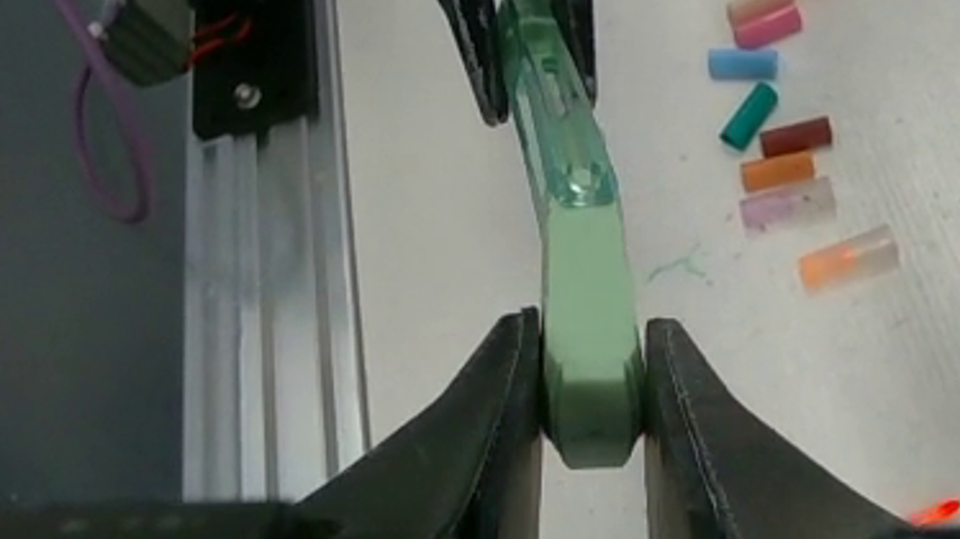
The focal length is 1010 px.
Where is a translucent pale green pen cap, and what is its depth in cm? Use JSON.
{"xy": [591, 322], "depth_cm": 13.6}
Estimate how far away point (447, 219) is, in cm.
47.2
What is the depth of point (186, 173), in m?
0.525
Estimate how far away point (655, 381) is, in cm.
11.5
